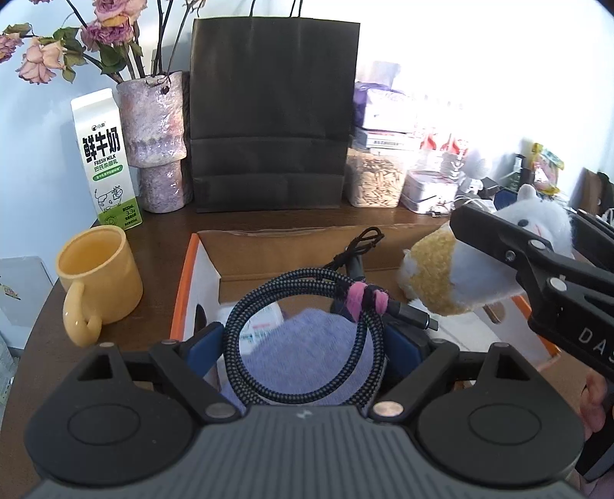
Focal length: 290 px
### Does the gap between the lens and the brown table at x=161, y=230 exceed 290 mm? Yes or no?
yes

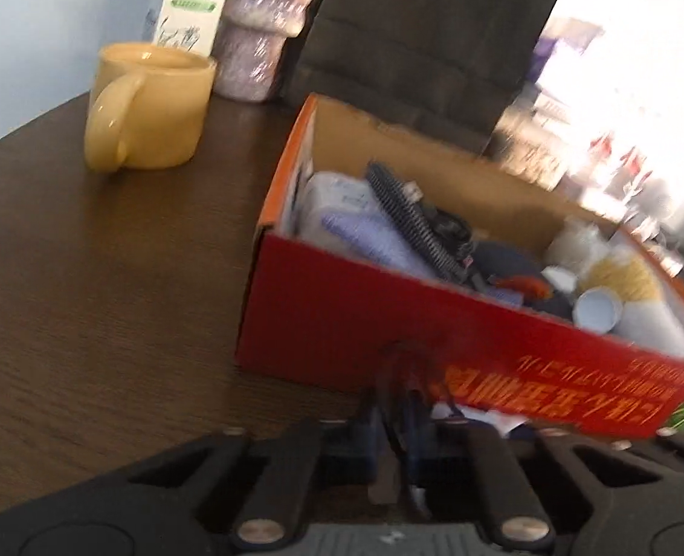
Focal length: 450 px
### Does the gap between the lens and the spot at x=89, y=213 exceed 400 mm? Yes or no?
no

